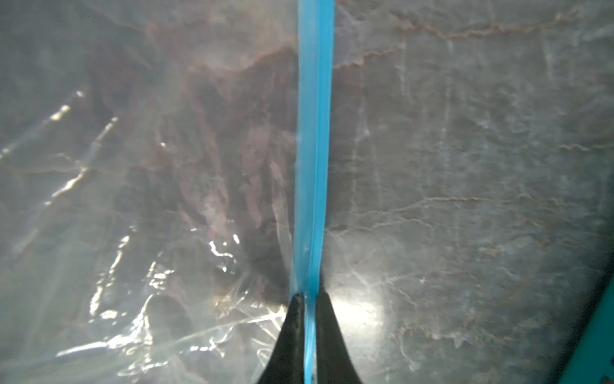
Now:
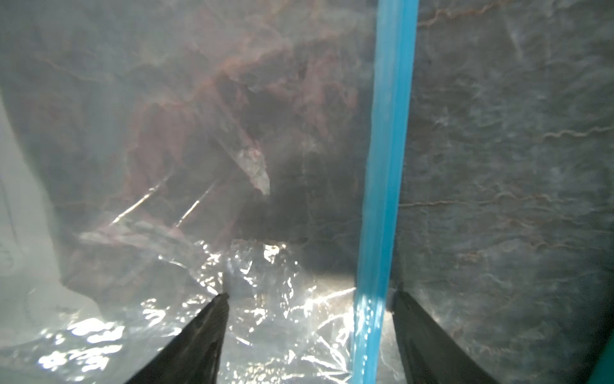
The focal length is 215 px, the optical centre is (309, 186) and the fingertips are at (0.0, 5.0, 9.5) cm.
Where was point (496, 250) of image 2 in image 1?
[511, 245]
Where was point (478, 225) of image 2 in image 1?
[499, 222]
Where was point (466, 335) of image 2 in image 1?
[477, 325]
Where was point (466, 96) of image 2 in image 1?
[505, 104]
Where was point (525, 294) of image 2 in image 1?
[528, 287]
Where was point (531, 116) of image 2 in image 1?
[552, 129]
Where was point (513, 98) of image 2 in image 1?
[541, 111]
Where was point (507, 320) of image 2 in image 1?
[512, 310]
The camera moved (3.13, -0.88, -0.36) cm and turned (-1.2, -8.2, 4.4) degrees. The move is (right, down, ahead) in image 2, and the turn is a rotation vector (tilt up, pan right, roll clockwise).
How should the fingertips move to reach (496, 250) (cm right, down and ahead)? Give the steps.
In image 1: (511, 245)
Lens distortion: small
Corrected for the turn = (511, 245) rotated by (1.2, 8.2, -4.4) degrees = (582, 230)
Parallax in x = 582 - 496 = 86 px
Pixels from centre = 582 - 309 = 273 px
Depth = (focal length · move right - pixels from centre · move ahead) / parallax = (215 · 3.13 - 273 · (-0.36)) / 86 = (672.95 - (-98.28)) / 86 = 771.23 / 86 = 9.0 cm
Right of the camera ≈ 7.8 cm
Down from the camera ≈ 2.5 cm
Offset = (right, down, depth) - fingertips = (7.8, 2.5, 9.0) - (0.0, 5.0, 9.5) = (7.8, -2.5, -0.5) cm
Between the fingers? no
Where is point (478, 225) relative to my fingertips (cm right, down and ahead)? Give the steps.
In image 1: (499, 222)
Lens distortion: small
Corrected for the turn = (499, 222) rotated by (1.2, 8.2, -4.4) degrees = (564, 204)
Parallax in x = 564 - 478 = 86 px
Pixels from centre = 564 - 309 = 255 px
Depth = (focal length · move right - pixels from centre · move ahead) / parallax = (215 · 3.13 - 255 · (-0.36)) / 86 = (672.95 - (-91.8)) / 86 = 764.75 / 86 = 8.9 cm
Right of the camera = (x - centre x) · depth / focal length = (478 - 309) · 8.9 / 215 = 7.0 cm
Down from the camera = (y - centre y) · depth / focal length = (225 - 186) · 8.9 / 215 = 1.6 cm
Offset = (right, down, depth) - fingertips = (7.0, 1.6, 8.9) - (0.0, 5.0, 9.5) = (7.0, -3.4, -0.6) cm
Between the fingers? no
